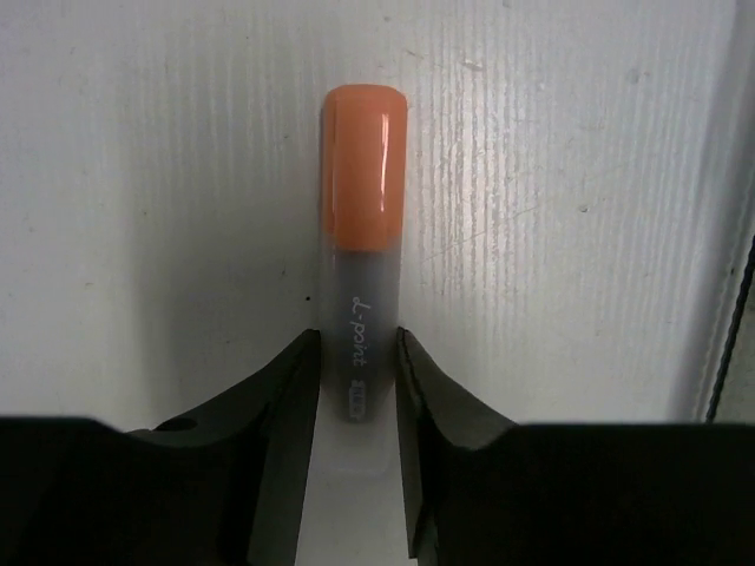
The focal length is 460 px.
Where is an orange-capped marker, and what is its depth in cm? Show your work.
Position in the image: (362, 114)
Opposite edges: (362, 420), (364, 85)
Size in the image = sqrt((364 - 362)**2 + (420 - 85)**2) = 335 px
True size ~ 9.9 cm
Depth = focal length * true size / size in the image = 460 * 9.9 / 335 = 13.6 cm
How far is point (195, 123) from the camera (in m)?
0.137
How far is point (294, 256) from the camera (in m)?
0.145
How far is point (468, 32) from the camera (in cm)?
13.3
